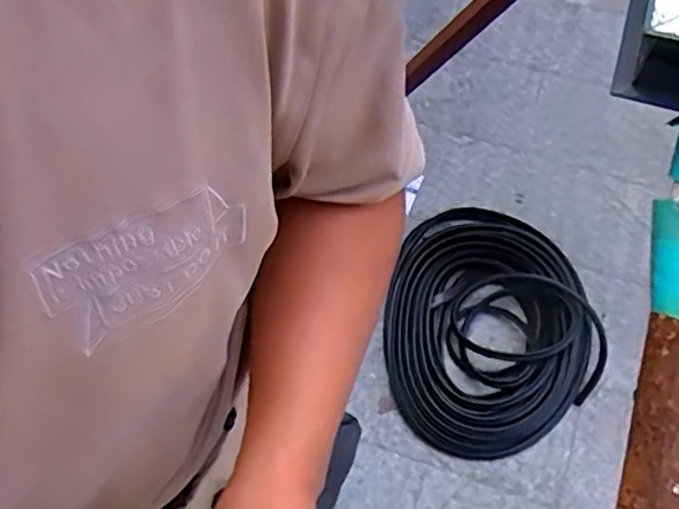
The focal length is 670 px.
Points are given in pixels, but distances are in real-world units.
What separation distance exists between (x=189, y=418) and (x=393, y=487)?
1.195 metres

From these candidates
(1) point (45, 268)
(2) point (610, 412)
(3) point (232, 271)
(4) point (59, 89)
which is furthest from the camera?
(2) point (610, 412)

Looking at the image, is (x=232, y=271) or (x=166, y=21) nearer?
(x=166, y=21)

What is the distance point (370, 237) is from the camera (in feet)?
1.409

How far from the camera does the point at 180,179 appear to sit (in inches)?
10.28

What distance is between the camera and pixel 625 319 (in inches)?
63.68

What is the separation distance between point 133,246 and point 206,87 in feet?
0.228

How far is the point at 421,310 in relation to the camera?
1.651 meters

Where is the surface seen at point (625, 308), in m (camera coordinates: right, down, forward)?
(0.699, 0.132, 1.628)

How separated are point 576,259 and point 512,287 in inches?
9.12

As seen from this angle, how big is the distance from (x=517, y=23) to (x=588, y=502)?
4.691 feet

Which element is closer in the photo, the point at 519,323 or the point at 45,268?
the point at 45,268

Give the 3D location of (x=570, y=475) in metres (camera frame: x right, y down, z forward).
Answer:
(0.518, 0.494, 1.490)

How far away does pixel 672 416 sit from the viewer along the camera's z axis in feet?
1.506

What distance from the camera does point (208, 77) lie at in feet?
0.813

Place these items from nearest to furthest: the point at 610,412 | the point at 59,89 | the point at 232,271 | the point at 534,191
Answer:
the point at 59,89 → the point at 232,271 → the point at 610,412 → the point at 534,191

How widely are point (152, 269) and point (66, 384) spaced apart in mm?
73

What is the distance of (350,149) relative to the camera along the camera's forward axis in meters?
0.384

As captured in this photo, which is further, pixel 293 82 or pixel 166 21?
pixel 293 82

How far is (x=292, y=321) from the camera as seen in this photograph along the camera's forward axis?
1.344 ft

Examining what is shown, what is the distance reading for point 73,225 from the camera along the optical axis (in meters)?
0.246

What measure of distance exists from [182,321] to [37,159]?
110mm

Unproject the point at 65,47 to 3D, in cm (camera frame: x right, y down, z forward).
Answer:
(-8.7, -6.6, 21.3)
